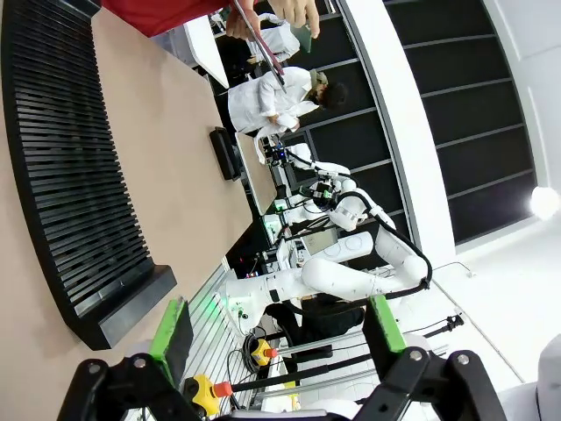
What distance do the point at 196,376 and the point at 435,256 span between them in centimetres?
520.7

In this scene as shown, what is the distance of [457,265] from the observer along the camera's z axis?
15.662ft

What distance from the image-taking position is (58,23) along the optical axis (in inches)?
11.23

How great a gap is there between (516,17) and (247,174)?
17.313 feet

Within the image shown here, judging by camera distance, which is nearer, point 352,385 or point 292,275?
point 292,275

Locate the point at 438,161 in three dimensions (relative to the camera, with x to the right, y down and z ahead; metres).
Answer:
(2.649, -0.894, 4.813)

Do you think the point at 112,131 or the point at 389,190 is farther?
the point at 389,190

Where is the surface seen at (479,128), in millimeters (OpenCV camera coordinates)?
(3439, -1501, 4608)

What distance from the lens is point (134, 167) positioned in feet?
1.569

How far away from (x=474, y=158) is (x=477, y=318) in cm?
285.0

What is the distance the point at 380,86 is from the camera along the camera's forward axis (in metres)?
4.461

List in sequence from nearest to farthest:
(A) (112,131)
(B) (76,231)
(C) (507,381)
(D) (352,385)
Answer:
(B) (76,231) → (A) (112,131) → (C) (507,381) → (D) (352,385)

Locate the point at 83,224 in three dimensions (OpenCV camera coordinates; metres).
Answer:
(-0.209, 0.009, 0.294)

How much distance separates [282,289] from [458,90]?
511.9cm

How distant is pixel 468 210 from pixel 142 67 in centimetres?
570.5

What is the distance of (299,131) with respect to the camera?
5026 millimetres

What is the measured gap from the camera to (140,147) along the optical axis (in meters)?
0.512

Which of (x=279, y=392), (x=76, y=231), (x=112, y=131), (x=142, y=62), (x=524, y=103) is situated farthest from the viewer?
(x=524, y=103)

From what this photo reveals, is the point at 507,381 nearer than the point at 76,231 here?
No

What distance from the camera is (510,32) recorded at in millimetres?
3755

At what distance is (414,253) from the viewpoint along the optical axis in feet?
3.476

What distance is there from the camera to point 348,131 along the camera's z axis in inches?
195.20

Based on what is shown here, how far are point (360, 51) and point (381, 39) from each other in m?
0.405
